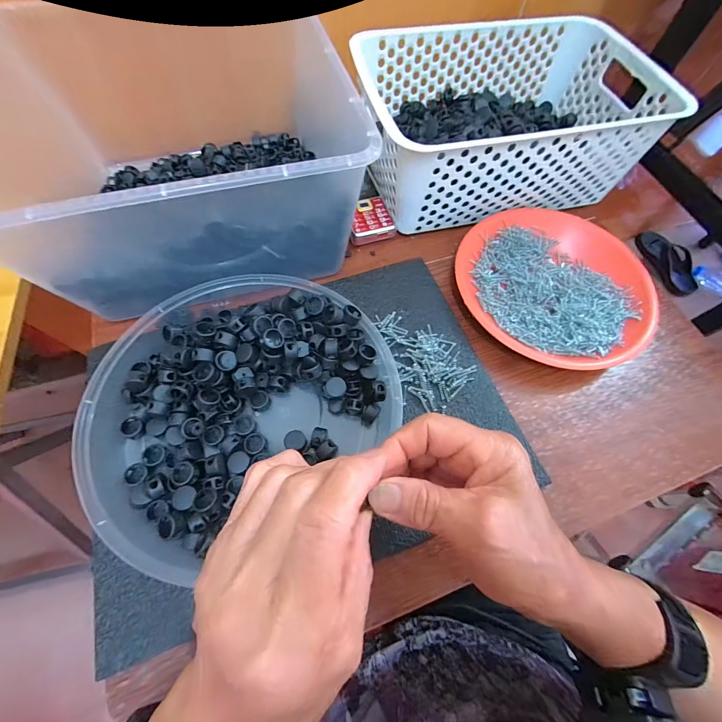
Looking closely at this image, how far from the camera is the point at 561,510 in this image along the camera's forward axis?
273mm

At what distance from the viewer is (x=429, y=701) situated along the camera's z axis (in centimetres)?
24.8

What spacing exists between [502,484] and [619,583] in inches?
3.56

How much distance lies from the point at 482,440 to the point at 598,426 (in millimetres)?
207

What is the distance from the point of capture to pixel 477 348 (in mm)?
323

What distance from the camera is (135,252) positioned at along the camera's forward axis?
0.262 meters

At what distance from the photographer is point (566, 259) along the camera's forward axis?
0.378 metres

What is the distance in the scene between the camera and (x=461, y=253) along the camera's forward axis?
1.144 ft

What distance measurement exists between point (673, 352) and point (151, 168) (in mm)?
623

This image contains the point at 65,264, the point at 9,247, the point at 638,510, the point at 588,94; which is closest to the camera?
the point at 9,247

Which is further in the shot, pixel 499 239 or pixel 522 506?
pixel 499 239

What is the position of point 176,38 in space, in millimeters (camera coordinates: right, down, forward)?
(-209, -366, 376)

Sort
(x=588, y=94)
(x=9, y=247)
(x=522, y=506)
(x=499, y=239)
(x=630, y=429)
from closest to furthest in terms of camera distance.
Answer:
(x=522, y=506), (x=9, y=247), (x=630, y=429), (x=499, y=239), (x=588, y=94)

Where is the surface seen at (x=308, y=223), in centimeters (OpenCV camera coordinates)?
(-4.6, -11.8, 28.7)

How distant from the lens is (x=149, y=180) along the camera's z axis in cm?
39.1

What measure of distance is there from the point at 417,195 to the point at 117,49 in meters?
0.373

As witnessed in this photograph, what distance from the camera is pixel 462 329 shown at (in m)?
0.330

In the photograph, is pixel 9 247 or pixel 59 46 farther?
pixel 59 46

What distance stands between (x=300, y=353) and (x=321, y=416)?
0.190 feet

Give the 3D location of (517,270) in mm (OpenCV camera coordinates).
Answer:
(166, -96, 353)

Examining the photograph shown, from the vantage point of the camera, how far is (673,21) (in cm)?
44.4

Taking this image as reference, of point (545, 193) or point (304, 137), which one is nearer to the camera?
point (545, 193)

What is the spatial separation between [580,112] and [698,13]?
0.192 m
